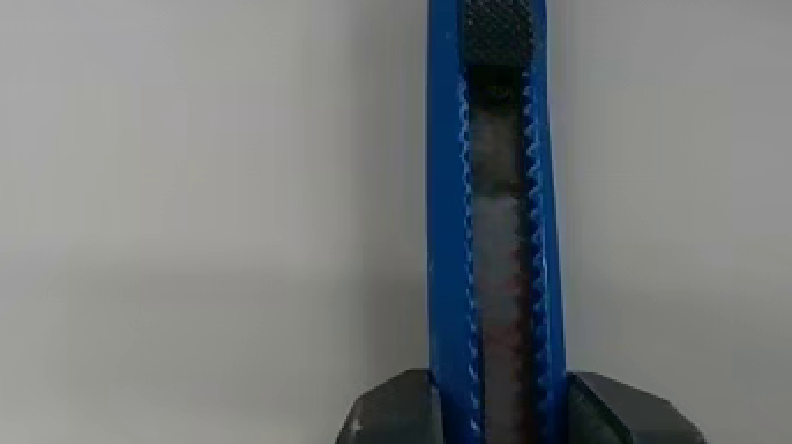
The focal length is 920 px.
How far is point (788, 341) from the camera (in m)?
0.108
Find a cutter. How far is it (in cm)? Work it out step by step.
Position in the image: (495, 253)
Edge pixels: (430, 330), (562, 323)
Size in pixels = sqrt((562 - 430)^2 + (330 - 323)^2) = 132 px
Actual size: about 1.4 cm
Distance = focal length * actual size / size in pixels = 920 * 1.4 / 132 = 9.8 cm
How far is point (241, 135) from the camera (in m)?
0.113
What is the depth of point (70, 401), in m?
0.102
